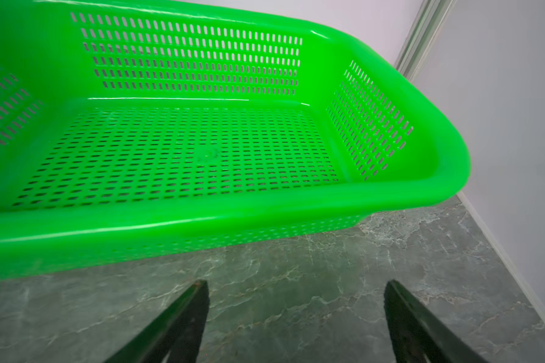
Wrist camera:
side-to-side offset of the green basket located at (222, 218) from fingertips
1.2 inches left
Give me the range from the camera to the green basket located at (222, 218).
about 3.3 inches
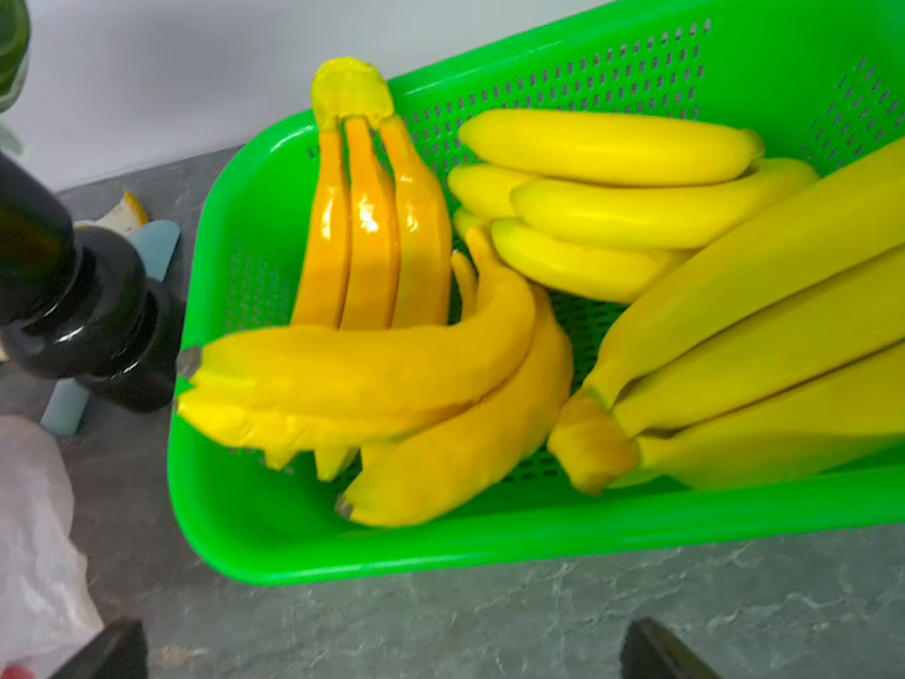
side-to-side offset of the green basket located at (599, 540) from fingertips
3.1 inches right
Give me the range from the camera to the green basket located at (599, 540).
about 7.5 inches
